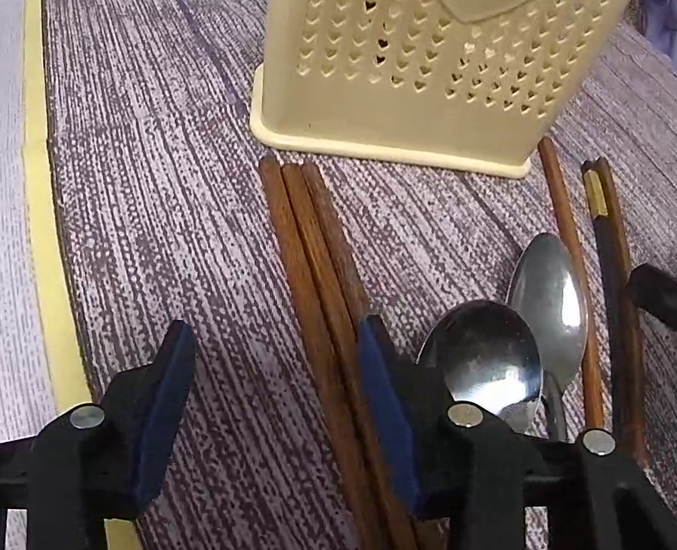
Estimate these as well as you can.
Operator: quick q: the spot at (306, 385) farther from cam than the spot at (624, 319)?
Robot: No.
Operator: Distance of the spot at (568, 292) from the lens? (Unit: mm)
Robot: 144 mm.
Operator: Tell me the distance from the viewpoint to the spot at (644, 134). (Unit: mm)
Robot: 267 mm.
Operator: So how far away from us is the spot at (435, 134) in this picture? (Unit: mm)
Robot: 179 mm.
